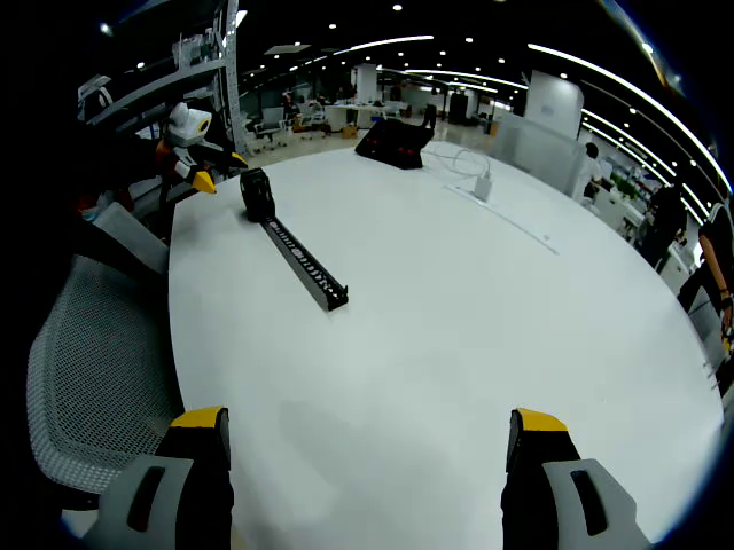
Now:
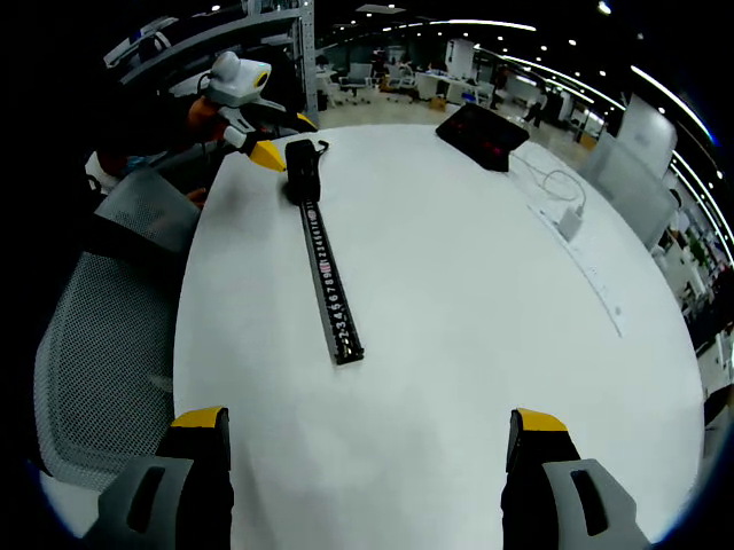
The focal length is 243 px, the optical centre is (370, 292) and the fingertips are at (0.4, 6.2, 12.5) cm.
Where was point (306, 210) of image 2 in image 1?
[268, 222]
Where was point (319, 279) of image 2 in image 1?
[295, 261]
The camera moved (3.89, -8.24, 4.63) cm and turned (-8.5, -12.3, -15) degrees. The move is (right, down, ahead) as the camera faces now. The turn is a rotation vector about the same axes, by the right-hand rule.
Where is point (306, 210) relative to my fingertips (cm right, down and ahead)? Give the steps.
Same point in image 1: (268, 222)
Lens distortion: too large to triangulate
Depth ≈ 30.9 cm
Right of the camera ≈ -8.6 cm
Down from the camera ≈ -11.2 cm
From the fingertips = (right, down, depth) − fingertips = (-8.6, -11.2, 30.9) − (0.4, 6.2, 12.5) = (-9.0, -17.4, 18.4) cm
Would closing now pinch that exact spot? no
